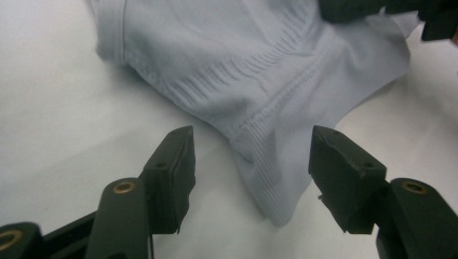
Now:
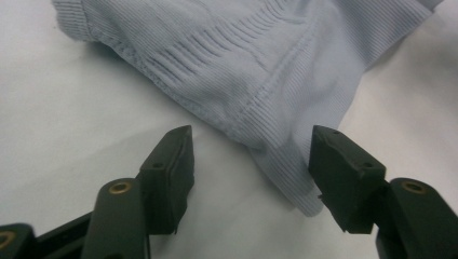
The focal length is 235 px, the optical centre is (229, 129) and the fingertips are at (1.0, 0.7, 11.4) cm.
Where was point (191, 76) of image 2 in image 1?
[204, 99]
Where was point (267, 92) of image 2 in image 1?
[262, 116]
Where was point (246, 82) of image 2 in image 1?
[247, 106]
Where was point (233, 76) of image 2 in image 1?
[238, 101]
